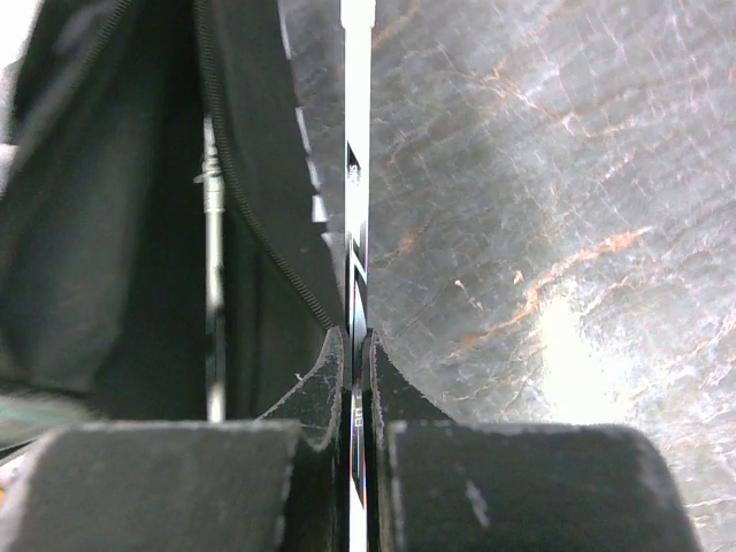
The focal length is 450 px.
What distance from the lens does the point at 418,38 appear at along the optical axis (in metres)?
0.38

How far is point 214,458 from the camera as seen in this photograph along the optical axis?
33 millimetres

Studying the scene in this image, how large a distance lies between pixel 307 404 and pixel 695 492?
1.239ft

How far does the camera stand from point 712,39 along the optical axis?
1.023 feet

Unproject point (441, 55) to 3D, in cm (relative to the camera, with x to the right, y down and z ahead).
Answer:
(6.3, -18.6, 37.5)

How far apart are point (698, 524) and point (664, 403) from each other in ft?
0.30

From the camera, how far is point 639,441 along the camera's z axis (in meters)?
0.03

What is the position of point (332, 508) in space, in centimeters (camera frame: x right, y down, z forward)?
(-0.4, 2.9, 5.6)

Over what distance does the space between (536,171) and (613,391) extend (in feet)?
0.59

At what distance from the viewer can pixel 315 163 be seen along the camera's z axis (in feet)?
1.38

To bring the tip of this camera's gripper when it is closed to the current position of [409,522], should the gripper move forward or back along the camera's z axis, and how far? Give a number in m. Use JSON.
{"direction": "back", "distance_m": 0.115}

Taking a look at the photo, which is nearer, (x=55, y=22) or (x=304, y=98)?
(x=55, y=22)

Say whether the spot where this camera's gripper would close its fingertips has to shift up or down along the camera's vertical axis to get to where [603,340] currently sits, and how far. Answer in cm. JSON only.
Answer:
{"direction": "down", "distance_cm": 2.9}

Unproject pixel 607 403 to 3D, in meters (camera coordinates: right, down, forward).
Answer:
(0.188, 0.098, 0.347)

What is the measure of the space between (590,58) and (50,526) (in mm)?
406

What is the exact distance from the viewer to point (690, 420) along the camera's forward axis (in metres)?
0.33

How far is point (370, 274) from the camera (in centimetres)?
40.7

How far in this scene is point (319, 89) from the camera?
1.360ft

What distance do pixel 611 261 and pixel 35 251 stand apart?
0.36 metres

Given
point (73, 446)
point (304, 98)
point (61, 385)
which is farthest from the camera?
point (304, 98)

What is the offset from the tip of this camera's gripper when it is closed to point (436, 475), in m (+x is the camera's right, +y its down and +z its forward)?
(0.007, -0.007, -0.117)

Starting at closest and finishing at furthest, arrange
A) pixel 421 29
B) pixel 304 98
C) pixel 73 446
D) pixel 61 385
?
pixel 73 446, pixel 61 385, pixel 421 29, pixel 304 98

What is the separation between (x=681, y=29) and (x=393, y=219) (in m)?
0.25

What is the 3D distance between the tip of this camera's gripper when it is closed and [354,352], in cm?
2.6

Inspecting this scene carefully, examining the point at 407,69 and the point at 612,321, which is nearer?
the point at 612,321

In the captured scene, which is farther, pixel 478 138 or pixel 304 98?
pixel 304 98

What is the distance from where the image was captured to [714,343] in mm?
320
